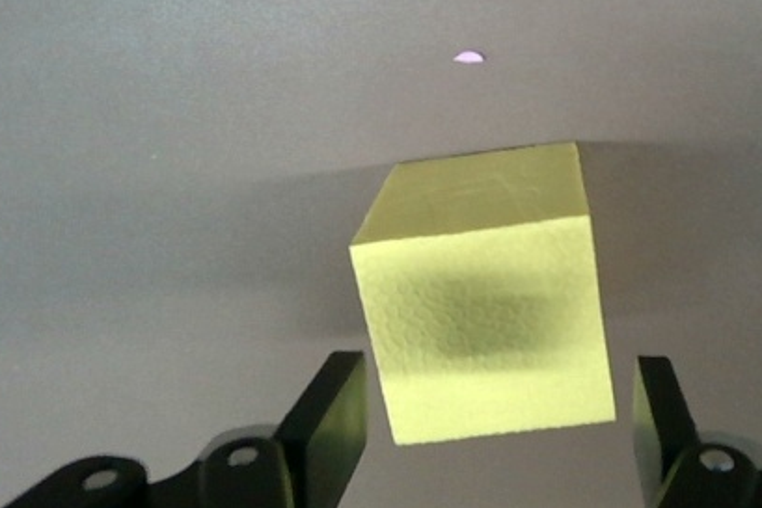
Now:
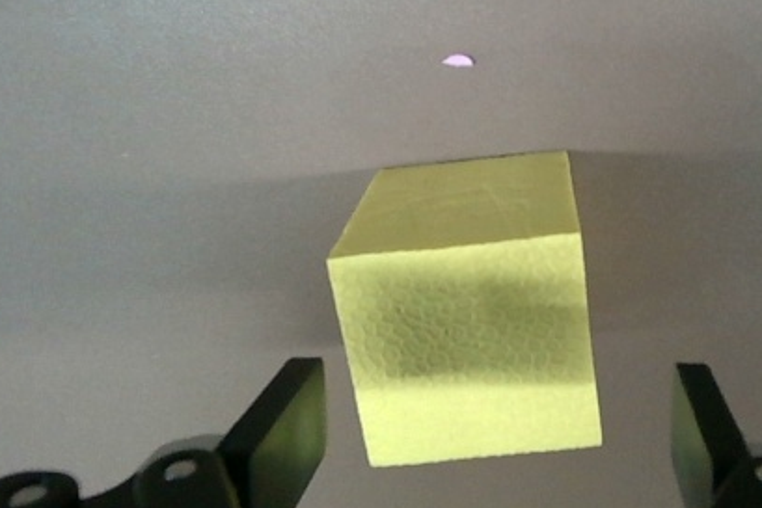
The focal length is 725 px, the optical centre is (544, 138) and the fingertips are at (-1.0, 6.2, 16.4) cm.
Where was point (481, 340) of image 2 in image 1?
[497, 320]
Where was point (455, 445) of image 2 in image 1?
[475, 423]
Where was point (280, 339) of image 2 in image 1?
[306, 329]
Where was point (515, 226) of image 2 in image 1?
[527, 211]
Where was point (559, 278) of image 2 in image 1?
[571, 259]
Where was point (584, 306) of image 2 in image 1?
[595, 287]
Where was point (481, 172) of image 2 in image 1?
[494, 163]
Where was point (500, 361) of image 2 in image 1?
[516, 341]
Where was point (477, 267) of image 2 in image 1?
[492, 250]
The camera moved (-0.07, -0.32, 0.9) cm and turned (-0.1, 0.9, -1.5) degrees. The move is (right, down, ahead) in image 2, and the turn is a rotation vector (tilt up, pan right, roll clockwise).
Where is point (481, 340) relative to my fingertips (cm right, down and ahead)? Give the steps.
Same point in image 1: (497, 320)
Lens distortion: small
With the camera's turn undone = (497, 320) rotated by (0.1, -0.9, 1.5) degrees = (481, 317)
Disparity in y = 317 - 340 = -23 px
Pixels from centre = 317 - 138 = 179 px
Depth = (focal length × move down - pixels from centre × move ahead) / disparity = (725 × (-0.32) - 179 × 0.9) / (-23) = (-232 - 161.1) / (-23) = -393.1 / (-23) = 17.1 cm
Right of the camera = (x - centre x) × depth / focal length = (481 - 544) × 17.1 / 725 = -1.5 cm
Down from the camera = (y - centre y) × depth / focal length = (340 - 138) × 17.1 / 725 = 4.8 cm
From the fingertips = (right, down, depth) - fingertips = (-1.5, 4.8, 17.1) - (-1.0, 6.2, 16.4) = (-0.5, -1.4, 0.7) cm
Would the fingertips close on that exact spot? maybe
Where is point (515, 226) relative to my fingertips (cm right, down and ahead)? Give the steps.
Same point in image 1: (527, 211)
Lens distortion: small
With the camera's turn undone = (527, 211) rotated by (0.1, -0.9, 1.5) degrees = (514, 209)
Disparity in y = 209 - 226 = -17 px
Pixels from centre = 209 - 138 = 71 px
Depth = (focal length × move down - pixels from centre × move ahead) / disparity = (725 × (-0.32) - 71 × 0.9) / (-17) = (-232 - 63.9) / (-17) = -295.9 / (-17) = 17.4 cm
Right of the camera = (x - centre x) × depth / focal length = (515 - 544) × 17.4 / 725 = -0.7 cm
Down from the camera = (y - centre y) × depth / focal length = (226 - 138) × 17.4 / 725 = 2.1 cm
From the fingertips = (right, down, depth) - fingertips = (-0.7, 2.1, 17.4) - (-1.0, 6.2, 16.4) = (0.3, -4.1, 1.0) cm
Would the fingertips close on that exact spot? no
